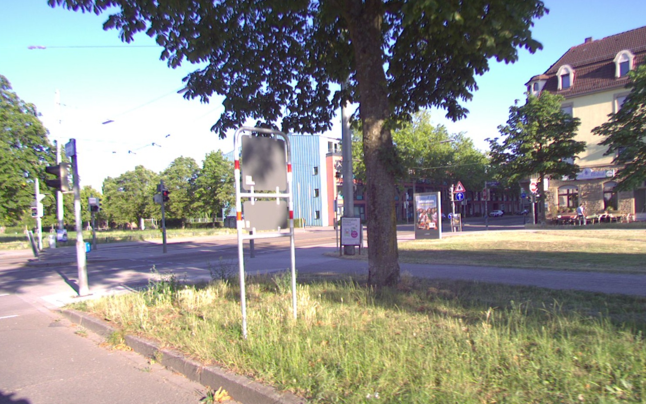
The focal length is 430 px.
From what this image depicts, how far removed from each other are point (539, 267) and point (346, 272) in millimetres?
4397

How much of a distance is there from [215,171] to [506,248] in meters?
47.0

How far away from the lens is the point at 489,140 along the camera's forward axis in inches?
1198

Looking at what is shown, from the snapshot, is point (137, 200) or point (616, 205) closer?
point (616, 205)

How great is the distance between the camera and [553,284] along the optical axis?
283 inches

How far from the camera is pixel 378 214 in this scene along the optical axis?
658 centimetres

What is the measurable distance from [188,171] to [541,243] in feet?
185

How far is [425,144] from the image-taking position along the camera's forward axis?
6100 centimetres

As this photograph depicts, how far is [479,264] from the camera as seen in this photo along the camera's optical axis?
35.0 feet

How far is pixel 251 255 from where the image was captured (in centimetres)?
1933

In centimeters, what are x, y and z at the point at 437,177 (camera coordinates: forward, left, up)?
(6758, -1807, 376)

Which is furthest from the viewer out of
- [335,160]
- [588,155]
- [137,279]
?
[335,160]

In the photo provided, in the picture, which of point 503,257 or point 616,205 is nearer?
point 503,257

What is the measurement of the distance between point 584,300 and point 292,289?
4250 millimetres

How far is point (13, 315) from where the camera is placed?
8.22 meters

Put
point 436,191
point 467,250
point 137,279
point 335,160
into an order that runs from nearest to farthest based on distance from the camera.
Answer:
1. point 137,279
2. point 467,250
3. point 335,160
4. point 436,191

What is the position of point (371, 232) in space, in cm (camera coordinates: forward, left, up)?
(665, -76, -45)

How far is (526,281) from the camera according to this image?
24.9 ft

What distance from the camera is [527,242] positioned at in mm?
17074

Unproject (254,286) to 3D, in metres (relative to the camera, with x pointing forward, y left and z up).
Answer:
(8.44, 1.31, -1.61)

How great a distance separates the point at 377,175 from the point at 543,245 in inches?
467

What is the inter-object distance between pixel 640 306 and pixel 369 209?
3.82 m

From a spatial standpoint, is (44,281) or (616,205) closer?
(44,281)
